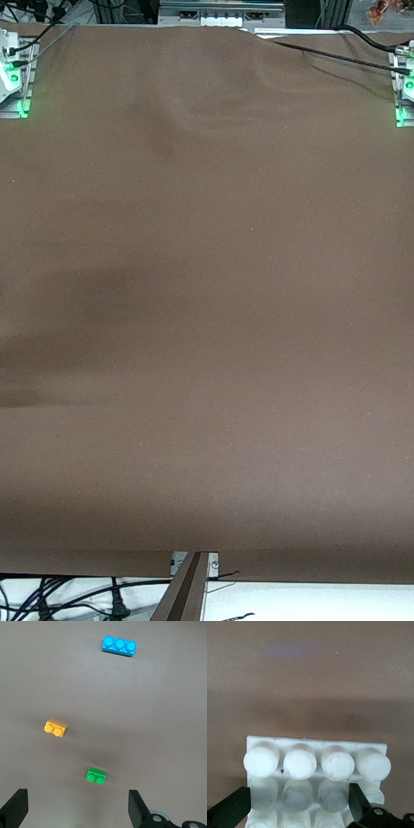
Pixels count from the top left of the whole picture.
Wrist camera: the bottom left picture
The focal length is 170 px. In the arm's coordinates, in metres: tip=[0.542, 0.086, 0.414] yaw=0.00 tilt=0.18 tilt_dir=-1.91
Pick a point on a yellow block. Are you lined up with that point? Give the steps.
Yellow block: at (55, 728)
Spot straight below the gripper: (94, 715)
Gap right in the picture ≈ -0.119 m
Gap up in the picture ≈ -0.032 m
Picture right, in the arm's axes = (cos(yaw), sin(yaw)) = (cos(0.00), sin(0.00)) = (1.000, 0.000)
Picture up, in the arm's axes = (-sin(yaw), cos(yaw)) = (0.000, 1.000)
Move = gap right × picture right + gap up × picture up = -0.119 × (1.000, 0.000) + (-0.032) × (0.000, 1.000) = (-0.119, -0.032) m
Goal = tip + move = (0.542, 0.086) + (-0.119, -0.032) = (0.423, 0.054) m
Length of the move = √((-0.119)² + (-0.032)²) = 0.123 m
Lined up (within 0.02 m)? 0.123 ≥ 0.02, so no
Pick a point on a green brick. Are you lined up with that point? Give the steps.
Green brick: at (96, 775)
Spot straight below the gripper: (94, 715)
Gap right in the picture ≈ 0.005 m
Gap up in the picture ≈ -0.199 m
Picture right, in the arm's axes = (cos(yaw), sin(yaw)) = (cos(0.00), sin(0.00)) = (1.000, 0.000)
Picture up, in the arm's axes = (-sin(yaw), cos(yaw)) = (0.000, 1.000)
Move = gap right × picture right + gap up × picture up = 0.005 × (1.000, 0.000) + (-0.199) × (0.000, 1.000) = (0.005, -0.199) m
Goal = tip + move = (0.542, 0.086) + (0.005, -0.199) = (0.547, -0.113) m
Length of the move = √(0.005² + (-0.199)²) = 0.199 m
Lined up (within 0.02 m)? 0.199 ≥ 0.02, so no
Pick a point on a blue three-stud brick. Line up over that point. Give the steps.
Blue three-stud brick: at (119, 645)
Spot straight below the gripper: (94, 715)
Gap right in the picture ≈ 0.075 m
Gap up in the picture ≈ 0.203 m
Picture right, in the arm's axes = (cos(yaw), sin(yaw)) = (cos(0.00), sin(0.00)) = (1.000, 0.000)
Picture up, in the arm's axes = (-sin(yaw), cos(yaw)) = (0.000, 1.000)
Move = gap right × picture right + gap up × picture up = 0.075 × (1.000, 0.000) + 0.203 × (0.000, 1.000) = (0.075, 0.203) m
Goal = tip + move = (0.542, 0.086) + (0.075, 0.203) = (0.617, 0.289) m
Length of the move = √(0.075² + 0.203²) = 0.216 m
Lined up before moving (within 0.02 m)? 0.216 ≥ 0.02, so no
